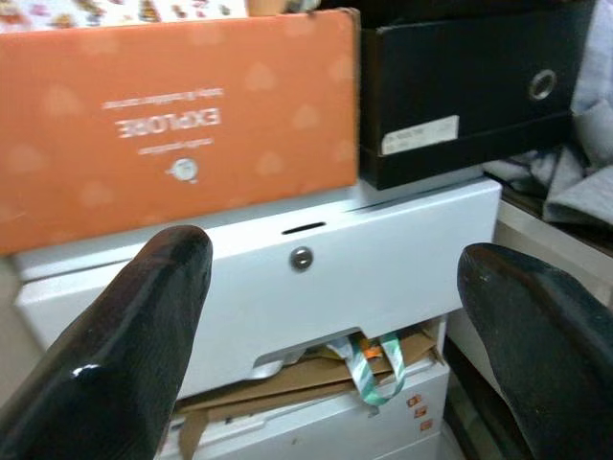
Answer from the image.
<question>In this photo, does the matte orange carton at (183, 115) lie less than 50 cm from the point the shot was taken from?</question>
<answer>Yes</answer>
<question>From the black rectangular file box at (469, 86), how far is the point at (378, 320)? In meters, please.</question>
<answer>About 0.224 m</answer>
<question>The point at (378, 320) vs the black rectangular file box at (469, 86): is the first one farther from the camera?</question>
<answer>Yes</answer>
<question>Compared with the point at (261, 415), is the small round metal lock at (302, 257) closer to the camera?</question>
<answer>Yes</answer>
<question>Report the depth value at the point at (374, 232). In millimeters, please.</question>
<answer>About 329 mm</answer>
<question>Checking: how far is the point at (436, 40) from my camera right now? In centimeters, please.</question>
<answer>About 27.3 cm</answer>
